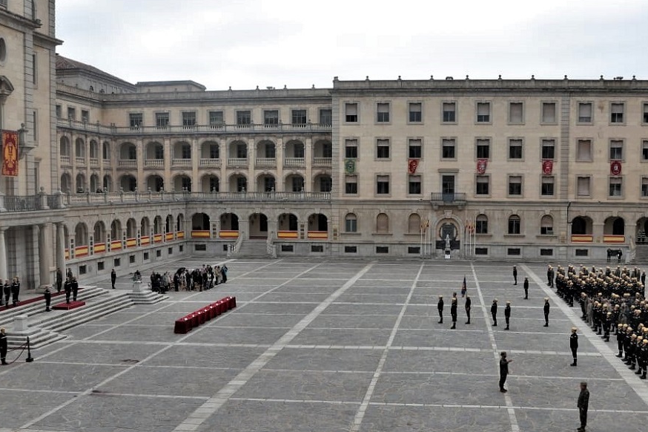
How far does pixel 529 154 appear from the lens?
64.0m

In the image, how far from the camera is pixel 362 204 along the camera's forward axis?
219 ft

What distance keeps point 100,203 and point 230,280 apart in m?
11.8

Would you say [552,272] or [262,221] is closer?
[552,272]

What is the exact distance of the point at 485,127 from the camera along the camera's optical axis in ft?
212

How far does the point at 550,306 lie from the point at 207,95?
4726 cm

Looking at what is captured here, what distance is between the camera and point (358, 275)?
5435cm

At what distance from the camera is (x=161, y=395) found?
2294 cm

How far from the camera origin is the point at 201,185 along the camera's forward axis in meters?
73.6

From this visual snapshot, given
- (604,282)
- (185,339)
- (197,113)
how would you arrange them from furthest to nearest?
(197,113) → (604,282) → (185,339)

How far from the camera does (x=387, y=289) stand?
46469 millimetres

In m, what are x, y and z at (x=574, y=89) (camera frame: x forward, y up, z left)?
(62.78, 12.24, -24.27)

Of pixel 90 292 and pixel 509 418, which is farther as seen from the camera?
pixel 90 292

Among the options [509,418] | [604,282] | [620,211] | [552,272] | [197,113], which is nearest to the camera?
[509,418]

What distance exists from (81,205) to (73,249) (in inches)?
134

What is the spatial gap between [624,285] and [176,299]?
2855 centimetres

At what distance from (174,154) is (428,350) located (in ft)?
171

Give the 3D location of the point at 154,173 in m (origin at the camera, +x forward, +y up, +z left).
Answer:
(74.64, 4.70, 18.68)

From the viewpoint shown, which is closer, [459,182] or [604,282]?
[604,282]

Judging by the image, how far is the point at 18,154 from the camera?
38.1m

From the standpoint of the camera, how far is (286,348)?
2939 centimetres

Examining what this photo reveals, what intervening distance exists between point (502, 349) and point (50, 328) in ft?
72.1

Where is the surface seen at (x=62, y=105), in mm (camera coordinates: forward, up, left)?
(68671, 11071, 26244)
